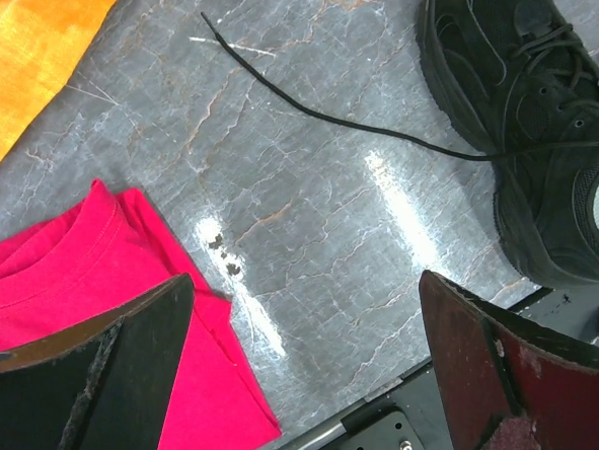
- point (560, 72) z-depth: 0.248 m
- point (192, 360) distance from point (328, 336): 0.114 m
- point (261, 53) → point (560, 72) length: 0.211 m
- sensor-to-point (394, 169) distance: 0.334 m
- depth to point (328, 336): 0.341 m
